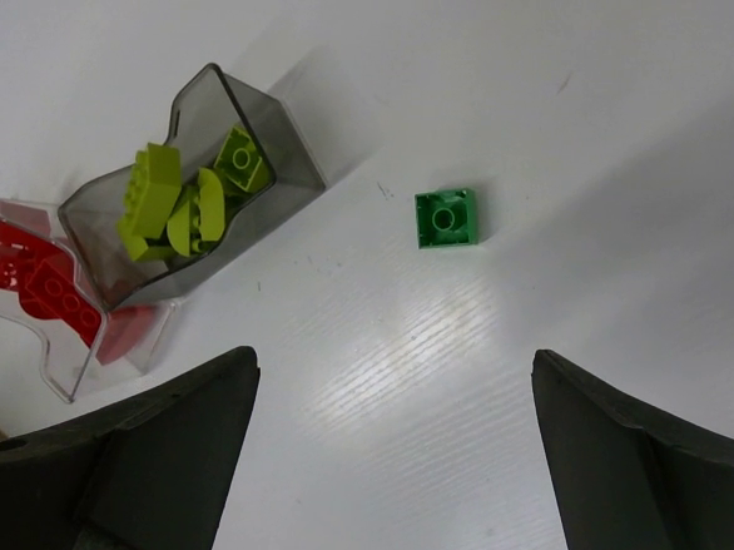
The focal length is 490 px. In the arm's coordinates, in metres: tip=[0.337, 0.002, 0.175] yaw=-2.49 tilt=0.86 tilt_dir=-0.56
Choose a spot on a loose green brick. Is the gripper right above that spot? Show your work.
Loose green brick: at (447, 219)
Spot straight below the gripper: (503, 310)
Offset right in the image ≈ -0.031 m
Offset up in the image ≈ 0.053 m
Image right, in the arm's axes = (cos(yaw), sin(yaw)) = (cos(-2.49), sin(-2.49)) = (-0.795, -0.606)
Image up, in the arm's axes = (-sin(yaw), cos(yaw)) = (0.606, -0.795)
Move = offset right × image right + offset up × image up = -0.031 × (-0.795, -0.606) + 0.053 × (0.606, -0.795) = (0.057, -0.023) m
Goal = tip + move = (0.337, 0.002) + (0.057, -0.023) = (0.394, -0.021) m
Length of the move = √(0.057² + (-0.023)²) = 0.061 m
Lined up (within 0.02 m)? 0.061 ≥ 0.02, so no
